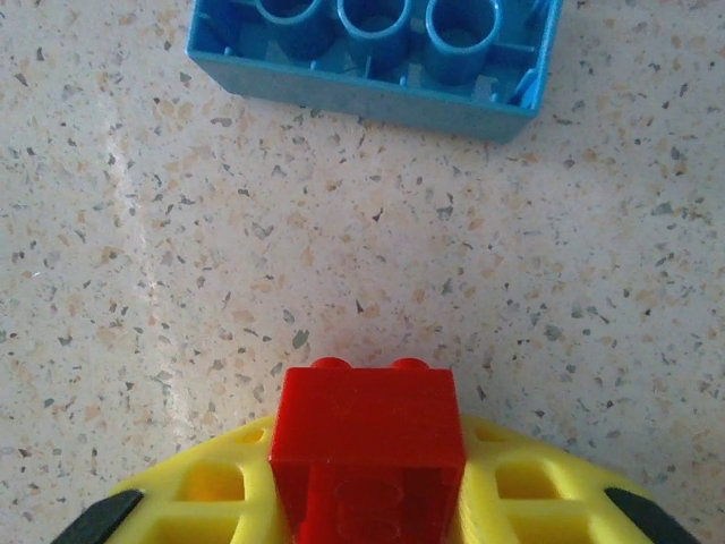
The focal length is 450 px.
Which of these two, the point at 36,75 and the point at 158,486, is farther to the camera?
the point at 36,75

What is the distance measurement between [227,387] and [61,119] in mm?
77

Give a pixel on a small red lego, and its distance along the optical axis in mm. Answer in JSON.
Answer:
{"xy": [369, 435], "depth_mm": 71}

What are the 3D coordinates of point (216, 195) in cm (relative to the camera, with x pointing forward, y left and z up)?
(10.5, 3.5, 1.9)

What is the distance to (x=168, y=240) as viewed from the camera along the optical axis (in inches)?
4.22

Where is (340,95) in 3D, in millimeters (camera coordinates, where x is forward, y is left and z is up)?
(86, 5, 35)

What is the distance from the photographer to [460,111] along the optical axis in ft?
0.27

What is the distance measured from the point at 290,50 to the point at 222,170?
0.106 ft

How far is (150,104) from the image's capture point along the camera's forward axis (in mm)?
106

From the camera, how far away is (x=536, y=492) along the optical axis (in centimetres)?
6.7

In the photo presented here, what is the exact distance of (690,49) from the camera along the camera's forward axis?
0.09 meters

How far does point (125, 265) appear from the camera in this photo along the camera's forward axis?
0.11 m

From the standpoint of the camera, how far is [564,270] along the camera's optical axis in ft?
0.33

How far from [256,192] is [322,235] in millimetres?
19

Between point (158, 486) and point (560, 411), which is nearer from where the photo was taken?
point (158, 486)

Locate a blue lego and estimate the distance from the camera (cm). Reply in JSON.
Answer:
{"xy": [380, 51], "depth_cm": 8.2}

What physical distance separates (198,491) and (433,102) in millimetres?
75

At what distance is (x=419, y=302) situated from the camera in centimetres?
10.2

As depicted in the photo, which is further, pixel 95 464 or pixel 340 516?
pixel 95 464
